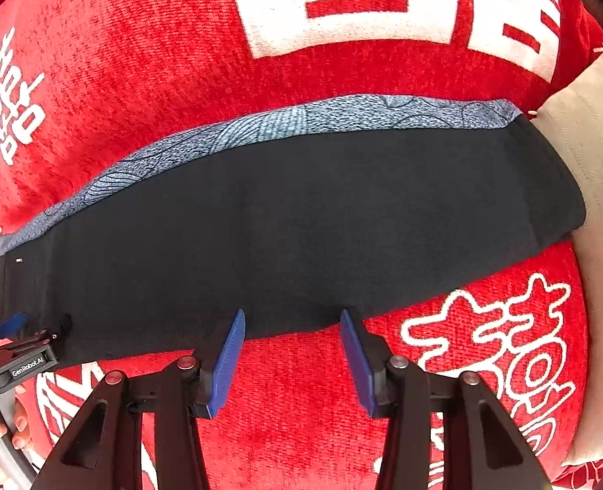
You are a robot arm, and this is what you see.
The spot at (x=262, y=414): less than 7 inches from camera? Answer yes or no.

yes

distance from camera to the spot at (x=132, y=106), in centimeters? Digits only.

13.7

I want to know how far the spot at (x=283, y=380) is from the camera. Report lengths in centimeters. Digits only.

13.3

